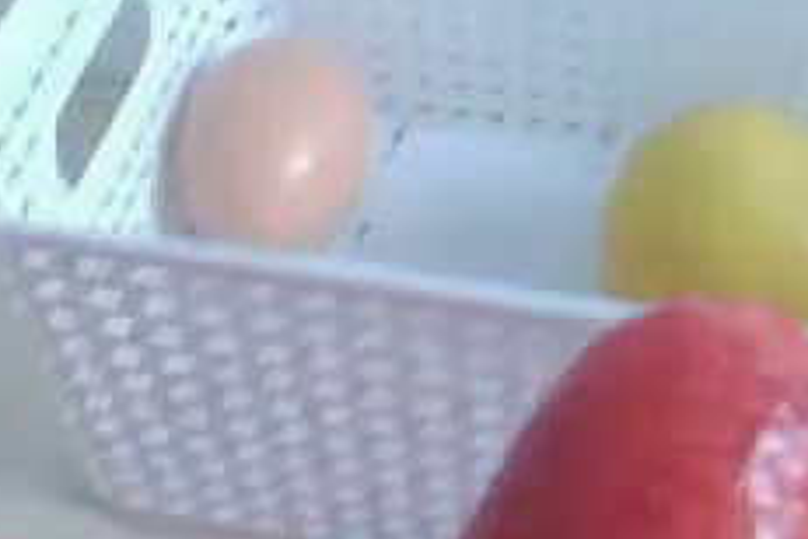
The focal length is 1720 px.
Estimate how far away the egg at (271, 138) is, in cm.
37.9
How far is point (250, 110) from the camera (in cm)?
38.3
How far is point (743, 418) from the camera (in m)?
0.105
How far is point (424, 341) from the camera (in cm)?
29.2
